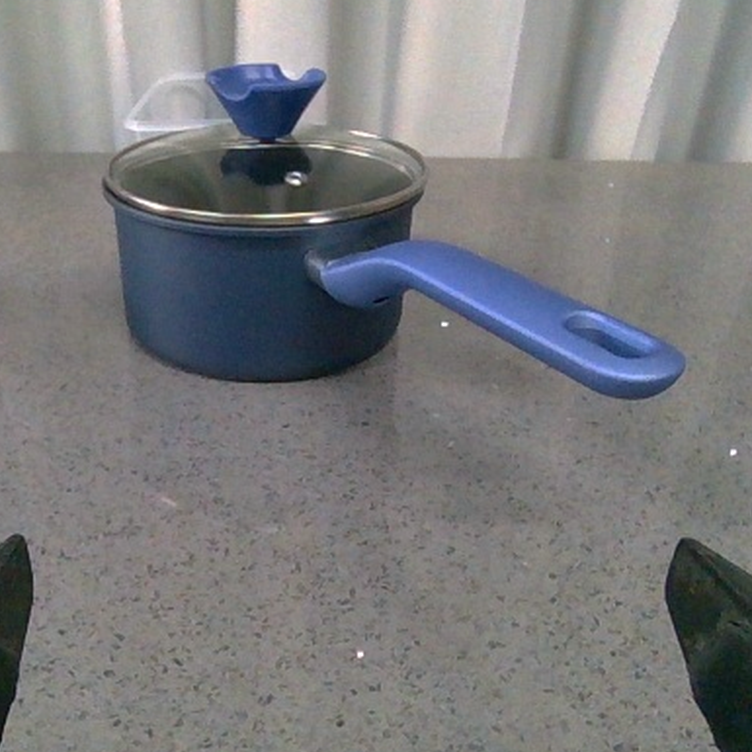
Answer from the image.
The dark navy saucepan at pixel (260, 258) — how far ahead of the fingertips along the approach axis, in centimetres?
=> 26.0cm.
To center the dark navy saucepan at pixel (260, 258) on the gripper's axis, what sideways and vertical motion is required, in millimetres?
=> Left 13mm, down 58mm.
